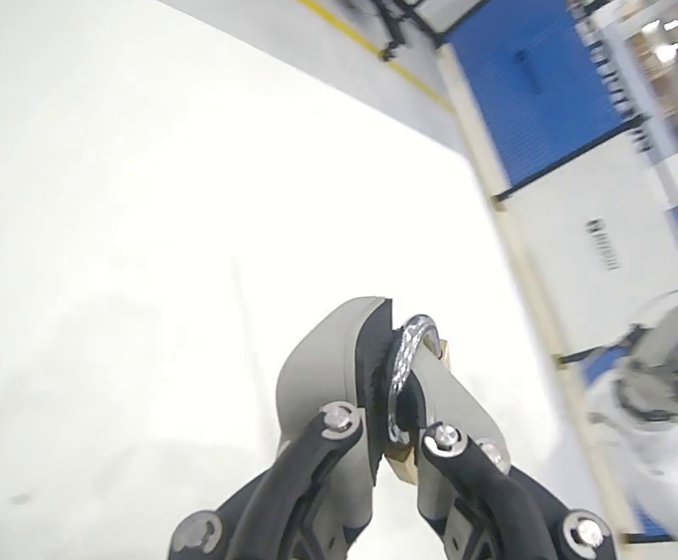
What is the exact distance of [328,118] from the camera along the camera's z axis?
485 millimetres

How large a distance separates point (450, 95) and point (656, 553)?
4.32 meters

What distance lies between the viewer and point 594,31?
282.5 cm

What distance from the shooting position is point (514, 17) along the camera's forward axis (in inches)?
126.37

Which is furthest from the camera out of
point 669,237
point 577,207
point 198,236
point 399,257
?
point 577,207

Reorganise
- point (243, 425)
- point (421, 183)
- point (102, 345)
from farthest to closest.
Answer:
point (421, 183) → point (243, 425) → point (102, 345)

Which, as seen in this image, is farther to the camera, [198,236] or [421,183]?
[421,183]

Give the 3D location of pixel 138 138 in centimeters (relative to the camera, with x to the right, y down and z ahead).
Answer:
(-13.3, -9.3, 29.8)

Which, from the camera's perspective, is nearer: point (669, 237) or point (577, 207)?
point (669, 237)

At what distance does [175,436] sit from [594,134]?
3499 mm

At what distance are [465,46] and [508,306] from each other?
3.53 meters

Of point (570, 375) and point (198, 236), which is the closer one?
point (198, 236)

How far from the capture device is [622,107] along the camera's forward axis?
271.4 centimetres

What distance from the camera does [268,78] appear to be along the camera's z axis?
431 millimetres

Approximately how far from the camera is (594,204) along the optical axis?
9.452 ft

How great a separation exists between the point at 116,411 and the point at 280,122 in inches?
11.93

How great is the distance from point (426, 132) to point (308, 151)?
8.326ft

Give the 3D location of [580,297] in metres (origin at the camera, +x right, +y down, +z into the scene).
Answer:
(1.948, 0.119, 2.982)

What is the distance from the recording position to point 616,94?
8.990 ft

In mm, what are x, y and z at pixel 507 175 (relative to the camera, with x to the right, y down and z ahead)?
(1421, -892, 3338)

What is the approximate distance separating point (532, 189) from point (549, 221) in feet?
0.98

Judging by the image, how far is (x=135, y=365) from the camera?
236 millimetres

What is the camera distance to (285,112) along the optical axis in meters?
0.43
